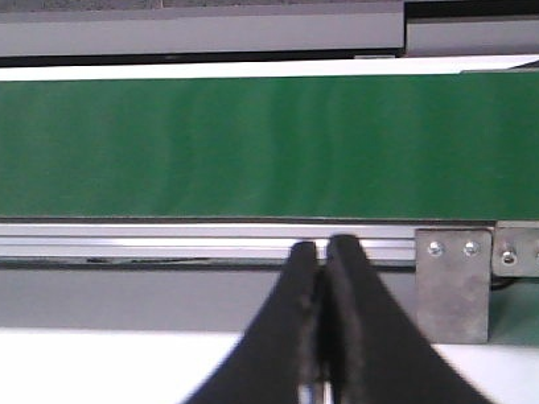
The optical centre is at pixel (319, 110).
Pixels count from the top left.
Query: What would the coordinates of the metal bracket be in the camera's reference frame (x right, y down, z forward), in millimeters?
Result: (63, 77, 299)
